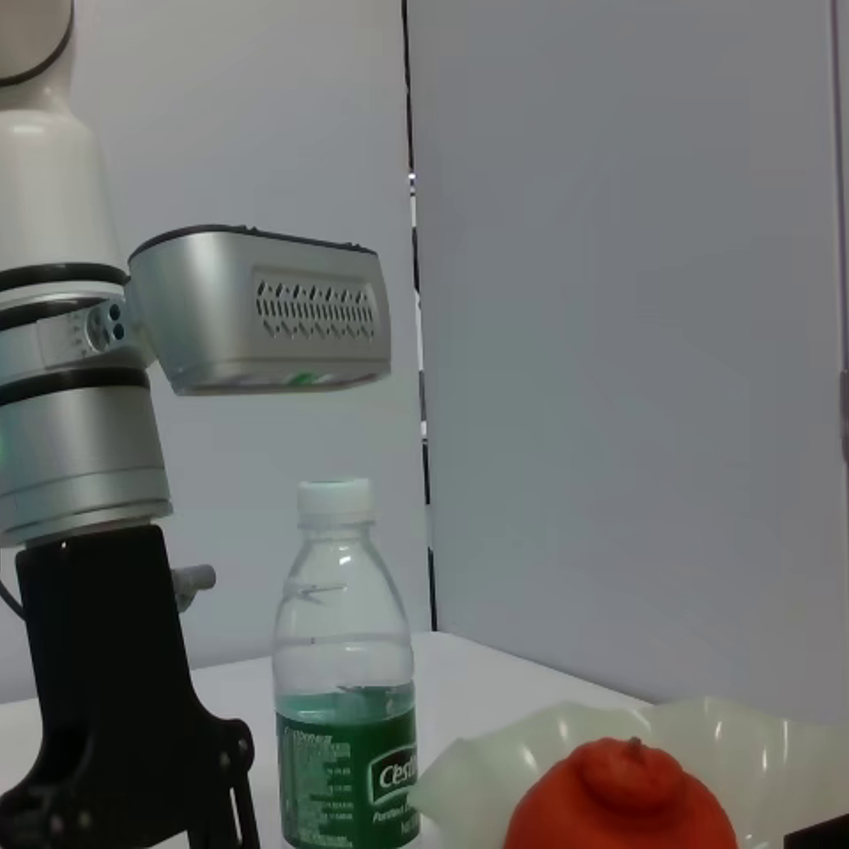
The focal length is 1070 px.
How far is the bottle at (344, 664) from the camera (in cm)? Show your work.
True size ≈ 5.9 cm
Edges: (273, 667), (412, 662)
Size in the image = √((412 − 273)² + (667 − 662)²) = 139 px
Distance = focal length × true size ÷ size in the image = 1070 × 5.9 ÷ 139 = 45.4 cm
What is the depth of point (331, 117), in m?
0.901
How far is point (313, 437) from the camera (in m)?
0.896
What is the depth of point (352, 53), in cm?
91.1
